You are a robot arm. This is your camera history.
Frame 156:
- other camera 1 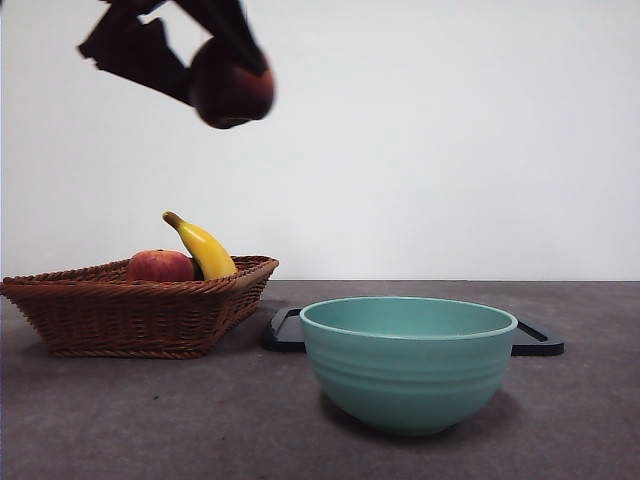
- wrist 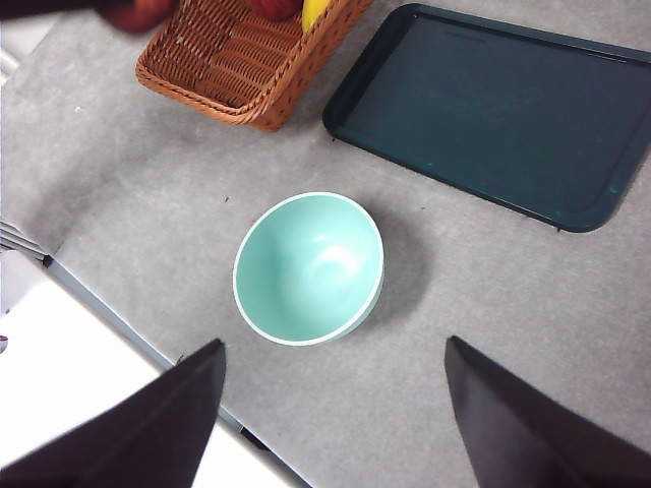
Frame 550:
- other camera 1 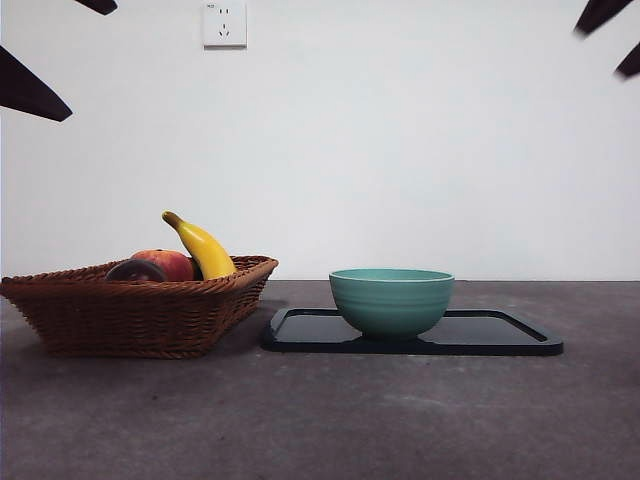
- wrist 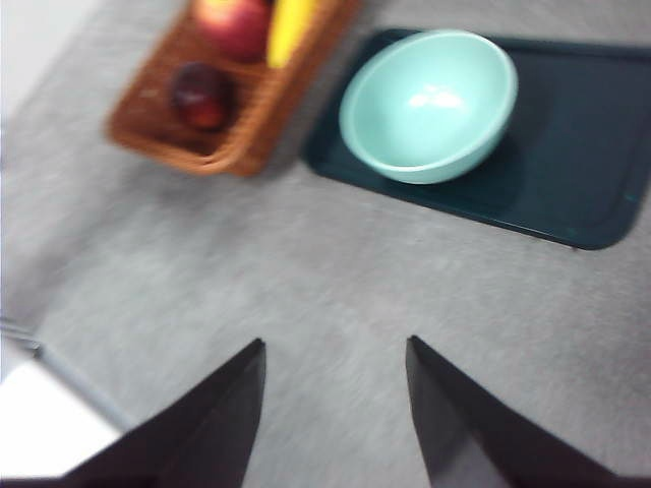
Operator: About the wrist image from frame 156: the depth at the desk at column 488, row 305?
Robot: Around 33.7 centimetres.
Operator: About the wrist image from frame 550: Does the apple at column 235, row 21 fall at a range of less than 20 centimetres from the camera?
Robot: no
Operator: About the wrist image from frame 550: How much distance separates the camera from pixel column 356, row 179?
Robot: Around 38.8 centimetres.
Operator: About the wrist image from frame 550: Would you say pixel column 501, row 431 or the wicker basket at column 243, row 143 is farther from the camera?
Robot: The wicker basket at column 243, row 143 lies farther out.
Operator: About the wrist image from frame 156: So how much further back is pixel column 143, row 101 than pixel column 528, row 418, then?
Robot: Pixel column 143, row 101 is 48.3 centimetres farther back.
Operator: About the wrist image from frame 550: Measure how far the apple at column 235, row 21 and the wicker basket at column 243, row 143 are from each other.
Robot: Around 15.0 centimetres, point to point.
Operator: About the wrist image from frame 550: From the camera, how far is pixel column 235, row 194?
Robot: Approximately 44.3 centimetres.
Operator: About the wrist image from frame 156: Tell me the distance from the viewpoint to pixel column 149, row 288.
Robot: That's 45.0 centimetres.
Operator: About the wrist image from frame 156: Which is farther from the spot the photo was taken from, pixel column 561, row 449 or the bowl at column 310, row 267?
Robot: The bowl at column 310, row 267, I'd say.
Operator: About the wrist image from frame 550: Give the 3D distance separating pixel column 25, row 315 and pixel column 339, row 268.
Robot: Estimated: 36.4 centimetres.
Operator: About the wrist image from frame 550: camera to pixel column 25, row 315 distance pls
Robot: Approximately 49.4 centimetres.
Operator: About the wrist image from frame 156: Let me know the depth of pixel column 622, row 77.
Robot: 36.4 centimetres from the camera.
